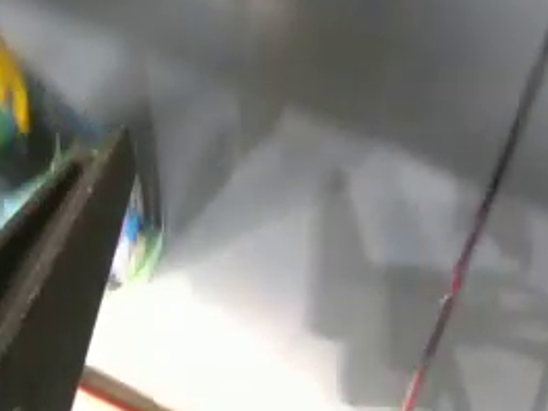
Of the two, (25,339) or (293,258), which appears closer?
(25,339)

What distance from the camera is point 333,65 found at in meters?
0.303

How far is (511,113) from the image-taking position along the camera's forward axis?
283mm

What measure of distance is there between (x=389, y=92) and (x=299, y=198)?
0.062 m

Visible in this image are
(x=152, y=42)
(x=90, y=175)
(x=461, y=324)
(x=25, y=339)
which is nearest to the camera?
(x=25, y=339)

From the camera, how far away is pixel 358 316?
0.265 metres

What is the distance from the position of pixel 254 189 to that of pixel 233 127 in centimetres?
3.1

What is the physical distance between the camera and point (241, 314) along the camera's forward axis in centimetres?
27.2

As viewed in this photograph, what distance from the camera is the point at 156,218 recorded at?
292mm

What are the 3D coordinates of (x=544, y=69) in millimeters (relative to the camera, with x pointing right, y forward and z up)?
(120, 287, 60)

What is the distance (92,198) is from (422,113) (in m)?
0.208

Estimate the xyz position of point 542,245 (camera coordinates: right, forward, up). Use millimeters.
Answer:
(107, 262, -16)

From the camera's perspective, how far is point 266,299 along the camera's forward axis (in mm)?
273

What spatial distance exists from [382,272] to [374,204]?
2.9 cm

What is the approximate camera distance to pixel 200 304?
0.907 feet

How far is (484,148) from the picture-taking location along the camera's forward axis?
10.99 inches

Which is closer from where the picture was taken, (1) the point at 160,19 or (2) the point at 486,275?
(2) the point at 486,275

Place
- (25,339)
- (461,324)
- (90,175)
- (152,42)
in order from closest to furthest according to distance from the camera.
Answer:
(25,339)
(90,175)
(461,324)
(152,42)

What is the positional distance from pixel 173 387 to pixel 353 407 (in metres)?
0.068

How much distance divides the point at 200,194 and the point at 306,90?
2.55 inches

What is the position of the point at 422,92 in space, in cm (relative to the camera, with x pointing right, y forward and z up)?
(6.6, 29.2, 5.0)

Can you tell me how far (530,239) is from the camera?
26.4 centimetres
